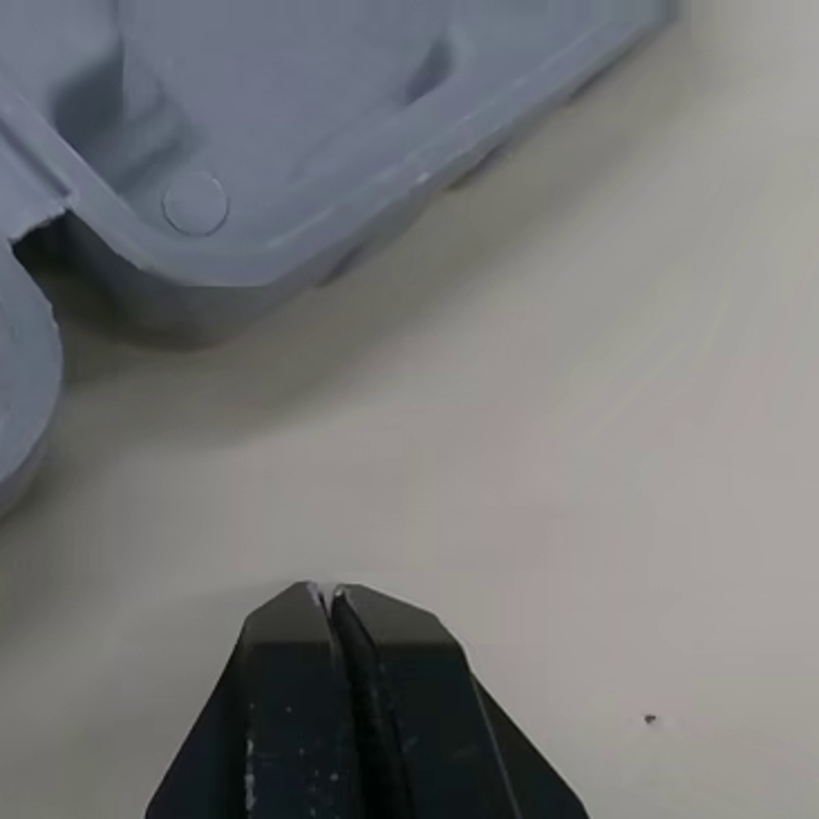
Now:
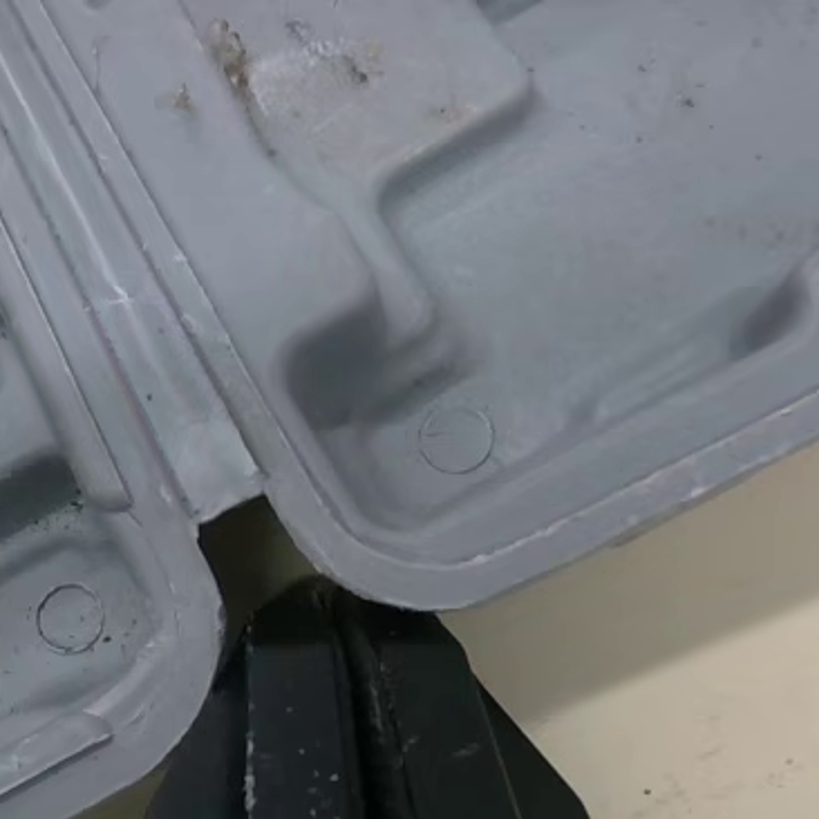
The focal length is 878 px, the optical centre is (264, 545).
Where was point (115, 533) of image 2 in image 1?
moved
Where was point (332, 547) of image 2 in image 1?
moved
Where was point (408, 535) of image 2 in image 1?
moved
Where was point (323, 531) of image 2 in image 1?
moved
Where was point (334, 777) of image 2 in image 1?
on the gripper
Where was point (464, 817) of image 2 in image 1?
on the gripper
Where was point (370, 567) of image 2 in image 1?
moved
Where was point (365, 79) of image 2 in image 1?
out of view
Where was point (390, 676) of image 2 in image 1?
on the gripper
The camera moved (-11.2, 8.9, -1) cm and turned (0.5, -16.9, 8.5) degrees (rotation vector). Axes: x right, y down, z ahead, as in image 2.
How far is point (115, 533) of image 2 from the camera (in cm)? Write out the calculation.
Match in image 1: it moved, so can't triangulate
Depth ~ 8.0 cm
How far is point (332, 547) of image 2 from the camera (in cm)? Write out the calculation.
Match in image 1: it moved, so can't triangulate
Depth ~ 7.8 cm
